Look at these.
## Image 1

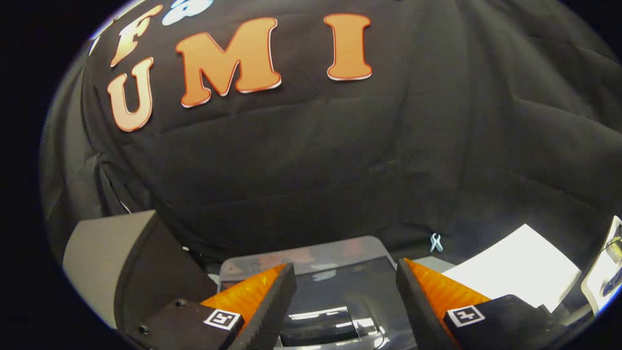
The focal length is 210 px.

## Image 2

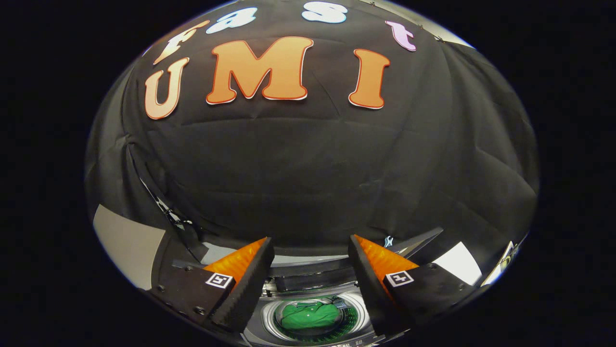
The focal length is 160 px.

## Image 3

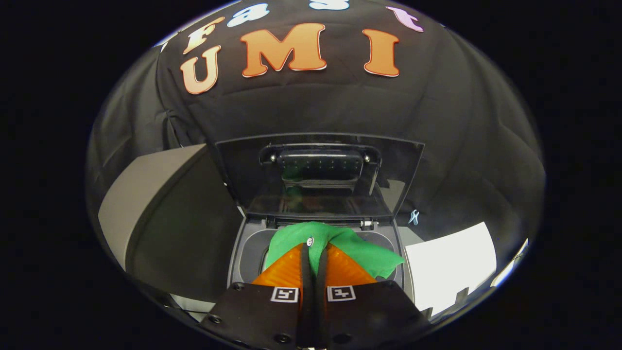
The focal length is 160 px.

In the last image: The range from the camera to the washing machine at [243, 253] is 27.1cm.
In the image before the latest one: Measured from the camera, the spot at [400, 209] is 86.2cm away.
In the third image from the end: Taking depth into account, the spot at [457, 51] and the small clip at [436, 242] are 117.3cm apart.
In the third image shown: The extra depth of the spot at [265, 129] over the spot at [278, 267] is 64.9cm.
